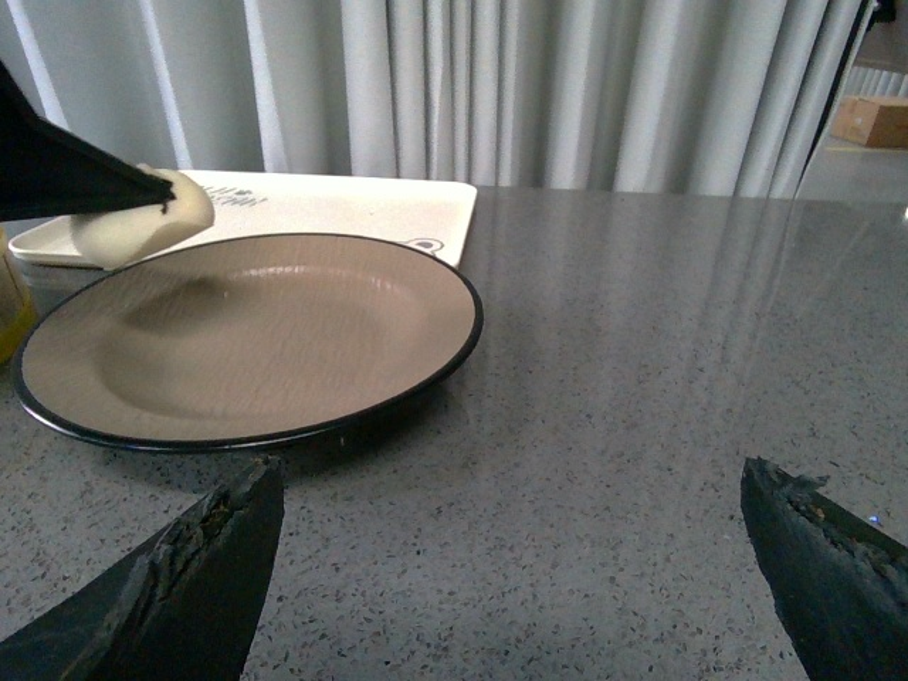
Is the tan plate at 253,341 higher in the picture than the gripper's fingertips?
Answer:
Yes.
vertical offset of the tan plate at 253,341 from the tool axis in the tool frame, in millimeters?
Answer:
You'd move 90 millimeters down.
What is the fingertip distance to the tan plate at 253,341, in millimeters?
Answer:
258 millimeters, roughly.
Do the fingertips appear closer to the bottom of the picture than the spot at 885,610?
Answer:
No.
